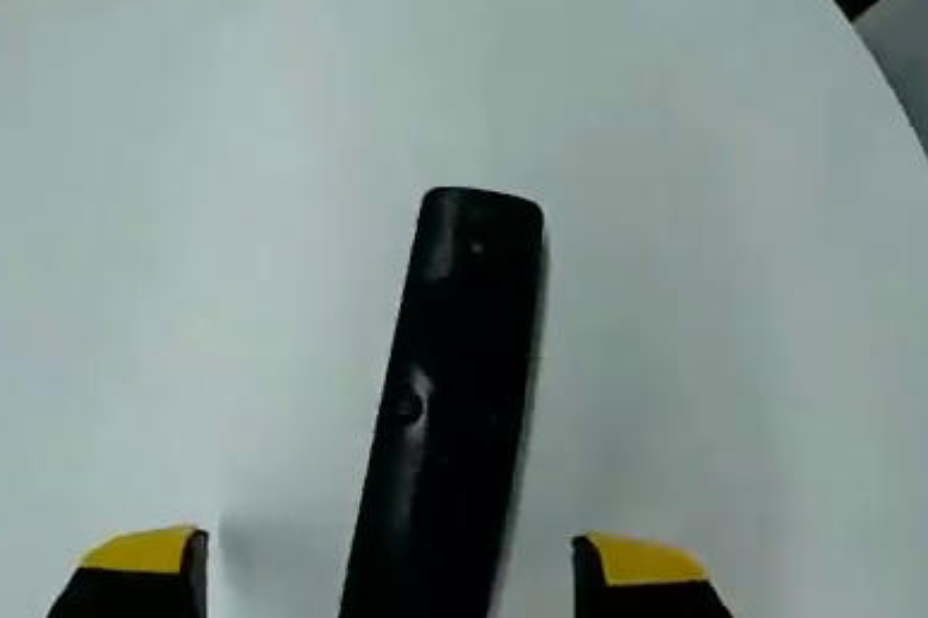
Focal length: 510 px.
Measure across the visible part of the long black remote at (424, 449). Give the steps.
True size: about 3.9 cm
Endpoints: (372, 439), (513, 467)
Size in the image = sqrt((513 - 372)^2 + (467 - 439)^2) = 144 px
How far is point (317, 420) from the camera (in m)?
0.150
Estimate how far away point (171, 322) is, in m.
0.163
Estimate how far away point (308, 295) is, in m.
0.164
